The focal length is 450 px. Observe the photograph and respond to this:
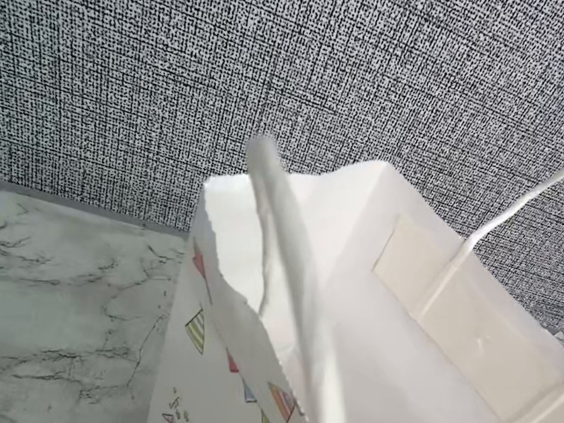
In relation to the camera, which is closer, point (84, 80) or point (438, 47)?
point (438, 47)

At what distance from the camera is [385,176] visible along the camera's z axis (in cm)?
25.0

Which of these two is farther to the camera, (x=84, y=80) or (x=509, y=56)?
(x=84, y=80)

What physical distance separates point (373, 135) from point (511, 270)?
11.12 inches

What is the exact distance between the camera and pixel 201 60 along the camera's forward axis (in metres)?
0.472

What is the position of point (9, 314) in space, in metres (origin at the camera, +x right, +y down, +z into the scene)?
(-0.228, 0.085, 0.408)

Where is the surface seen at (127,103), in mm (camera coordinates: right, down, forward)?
(-152, -99, 503)

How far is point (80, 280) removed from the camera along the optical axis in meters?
0.449

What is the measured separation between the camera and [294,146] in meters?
0.516

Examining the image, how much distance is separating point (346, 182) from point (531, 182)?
0.397 metres

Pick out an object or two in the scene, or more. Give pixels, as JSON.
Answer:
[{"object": "cord handle", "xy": [299, 302]}]

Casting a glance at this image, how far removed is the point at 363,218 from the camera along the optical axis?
0.254 m

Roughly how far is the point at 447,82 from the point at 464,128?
56 mm

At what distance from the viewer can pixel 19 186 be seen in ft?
1.693

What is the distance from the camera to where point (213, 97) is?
0.492m

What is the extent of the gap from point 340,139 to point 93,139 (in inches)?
10.43

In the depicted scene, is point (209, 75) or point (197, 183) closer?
point (209, 75)

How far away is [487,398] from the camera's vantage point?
21.3 centimetres
